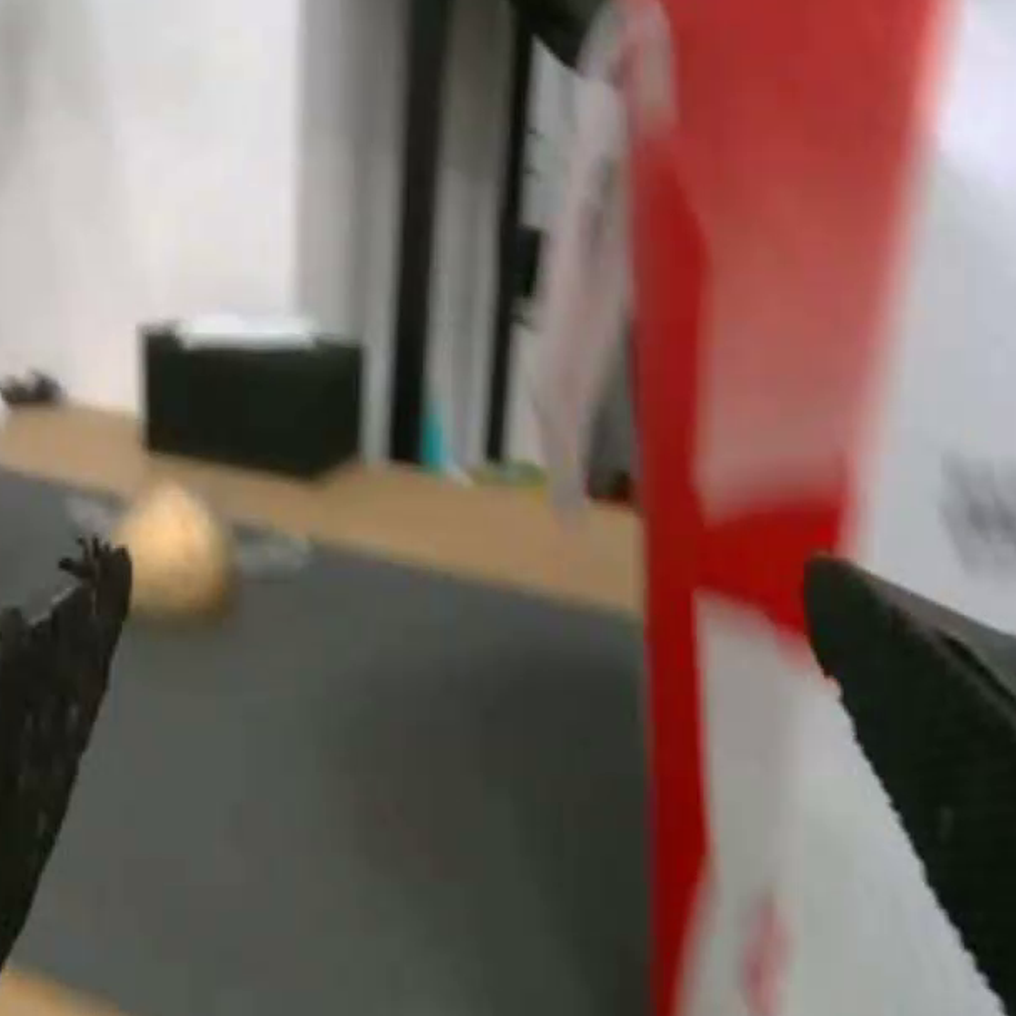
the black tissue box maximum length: 22.1 cm
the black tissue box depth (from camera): 79.4 cm
